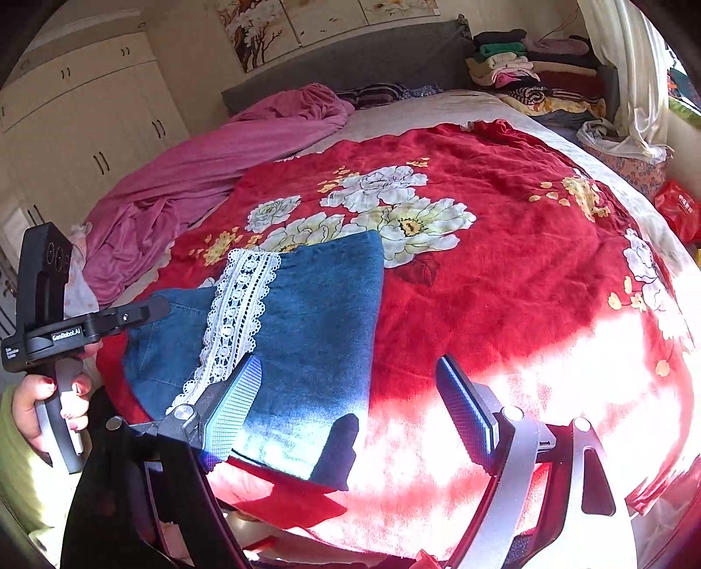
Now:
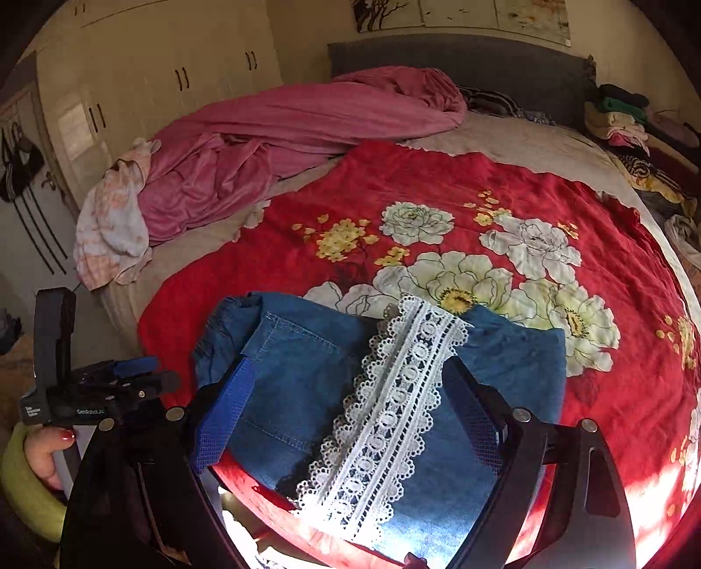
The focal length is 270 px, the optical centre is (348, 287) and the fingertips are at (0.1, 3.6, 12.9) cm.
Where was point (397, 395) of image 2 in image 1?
[230, 312]
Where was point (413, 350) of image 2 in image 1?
[238, 279]
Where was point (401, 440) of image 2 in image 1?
[238, 343]
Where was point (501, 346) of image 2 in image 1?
[314, 259]
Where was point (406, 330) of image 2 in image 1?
[234, 270]
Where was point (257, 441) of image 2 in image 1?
[155, 387]
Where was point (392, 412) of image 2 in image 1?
[230, 324]
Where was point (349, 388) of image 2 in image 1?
[205, 325]
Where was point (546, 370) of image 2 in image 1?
[356, 262]
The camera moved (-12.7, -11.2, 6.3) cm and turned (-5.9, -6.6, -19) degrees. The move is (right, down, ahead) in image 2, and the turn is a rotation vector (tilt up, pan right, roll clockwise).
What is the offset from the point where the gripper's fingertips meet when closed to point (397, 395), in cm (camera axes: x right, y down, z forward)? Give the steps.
Match in image 1: (230, 312)
Lens distortion: small
Without the rotation = (230, 312) rotated by (5.9, 6.6, 19) degrees = (268, 251)
Shift in y = 251 − 395 = -144 px
Pixels from centre = 251 − 287 = -36 px
Depth = (focal length × move down − pixels from centre × move ahead) ÷ shift = (270 × (-11.2) − (-36) × 6.3) ÷ (-144) = (-3024 − (-226.8)) ÷ (-144) = -2797.2 ÷ (-144) = 19.4 cm
Right of the camera ≈ 3.8 cm
Down from the camera ≈ 8.4 cm
From the fingertips = (right, down, depth) − fingertips = (3.8, 8.4, 19.4) − (0.1, 3.6, 12.9) = (3.7, 4.8, 6.5) cm
Is that point where the fingertips would close? no
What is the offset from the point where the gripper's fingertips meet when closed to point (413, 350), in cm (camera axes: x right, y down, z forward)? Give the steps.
Match in image 1: (238, 279)
Lens distortion: too large to triangulate
Depth ≈ 20.2 cm
Right of the camera ≈ 5.1 cm
Down from the camera ≈ 4.9 cm
From the fingertips = (right, down, depth) − fingertips = (5.1, 4.9, 20.2) − (0.1, 3.6, 12.9) = (5.0, 1.3, 7.3) cm
Is that point where the fingertips would close? no
